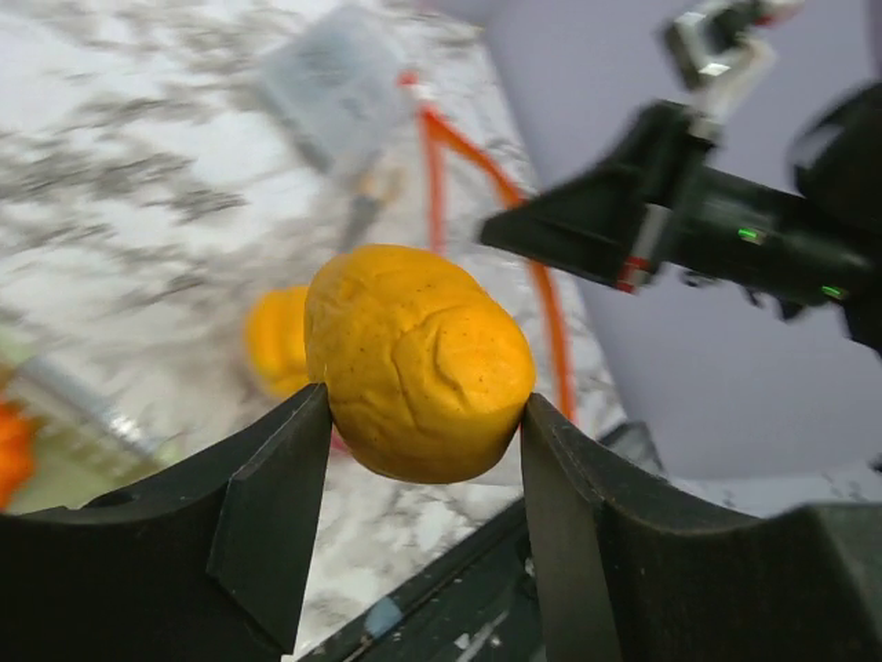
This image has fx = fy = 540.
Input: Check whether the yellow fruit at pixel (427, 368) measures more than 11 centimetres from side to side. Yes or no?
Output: No
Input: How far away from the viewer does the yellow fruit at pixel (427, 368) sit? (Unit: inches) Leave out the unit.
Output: 5.1
